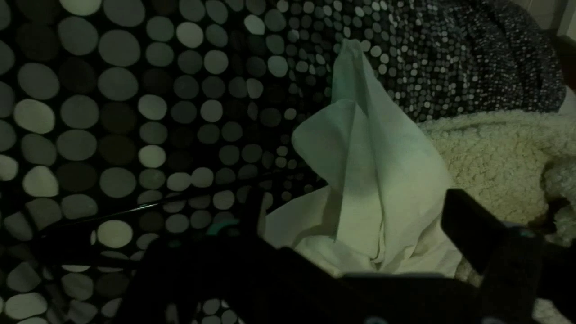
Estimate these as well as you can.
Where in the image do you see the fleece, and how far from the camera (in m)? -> <495, 160>, 0.418 m
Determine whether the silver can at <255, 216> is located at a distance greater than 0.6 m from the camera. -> Not in frame.
